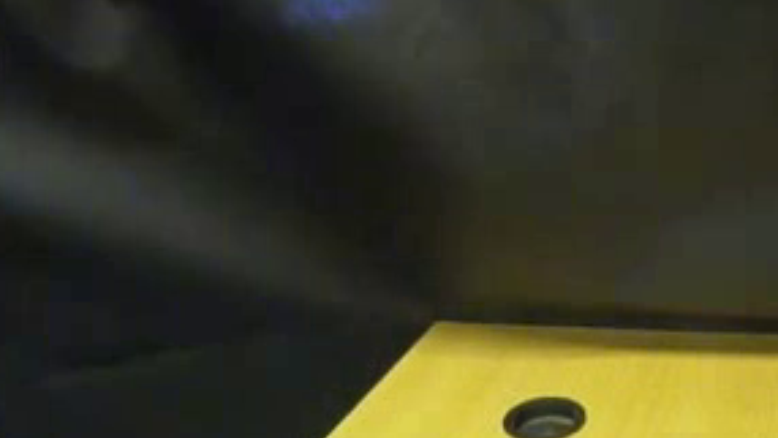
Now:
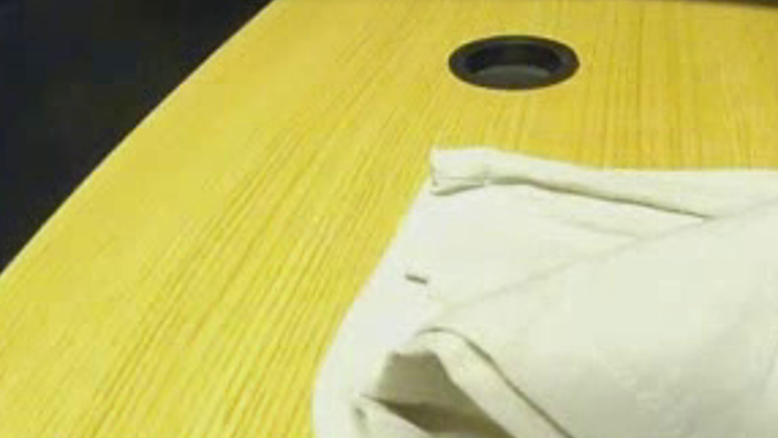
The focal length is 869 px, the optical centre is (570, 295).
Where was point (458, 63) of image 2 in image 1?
[508, 421]
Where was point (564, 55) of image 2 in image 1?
[579, 412]
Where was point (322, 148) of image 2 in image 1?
out of view
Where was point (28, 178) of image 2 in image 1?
out of view
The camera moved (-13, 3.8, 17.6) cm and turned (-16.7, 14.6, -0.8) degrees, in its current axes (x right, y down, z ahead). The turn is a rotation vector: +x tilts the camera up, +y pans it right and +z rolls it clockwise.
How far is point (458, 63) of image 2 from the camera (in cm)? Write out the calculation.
In image 1: (508, 421)
Lens distortion: too large to triangulate
Depth ≈ 35.1 cm
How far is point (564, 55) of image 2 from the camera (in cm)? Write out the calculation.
In image 1: (579, 412)
Lens distortion: too large to triangulate
Depth ≈ 35.9 cm
